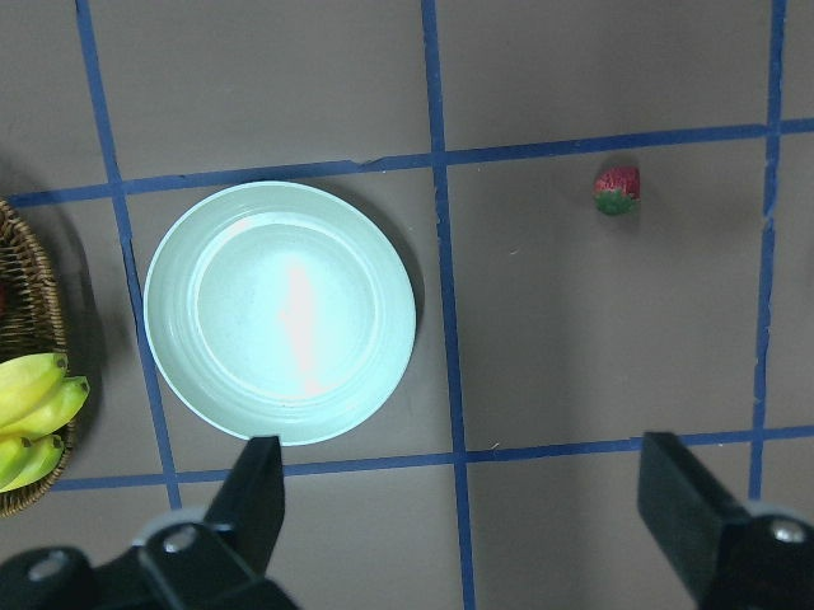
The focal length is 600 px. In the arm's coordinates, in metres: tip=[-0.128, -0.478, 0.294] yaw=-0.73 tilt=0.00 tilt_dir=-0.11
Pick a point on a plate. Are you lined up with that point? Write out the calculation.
Plate: pixel (281, 304)
Spot straight below the gripper: (440, 275)
Offset right in the image ≈ -0.119 m
Offset up in the image ≈ -0.020 m
Image right, in the arm's axes = (cos(yaw), sin(yaw)) = (cos(-0.73), sin(-0.73)) = (0.745, -0.667)
Image up, in the arm's axes = (-sin(yaw), cos(yaw)) = (0.667, 0.745)
Move = offset right * image right + offset up * image up = -0.119 * (0.745, -0.667) + (-0.020) * (0.667, 0.745) = (-0.102, 0.064) m
New position = tip + move = (-0.128, -0.478) + (-0.102, 0.064) = (-0.230, -0.414) m
Distance to move = sqrt((-0.102)^2 + 0.064^2) = 0.120 m
Lined up (within 0.02 m)? 0.120 >= 0.02, so no
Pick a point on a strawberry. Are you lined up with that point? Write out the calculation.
Strawberry: pixel (617, 189)
Spot straight below the gripper: (440, 275)
Offset right in the image ≈ 0.122 m
Offset up in the image ≈ 0.061 m
Image right, in the arm's axes = (cos(yaw), sin(yaw)) = (cos(-0.73), sin(-0.73)) = (0.745, -0.667)
Image up, in the arm's axes = (-sin(yaw), cos(yaw)) = (0.667, 0.745)
Move = offset right * image right + offset up * image up = 0.122 * (0.745, -0.667) + 0.061 * (0.667, 0.745) = (0.132, -0.036) m
New position = tip + move = (-0.128, -0.478) + (0.132, -0.036) = (0.004, -0.514) m
Distance to move = sqrt(0.132^2 + (-0.036)^2) = 0.137 m
Lined up (within 0.02 m)? 0.137 >= 0.02, so no
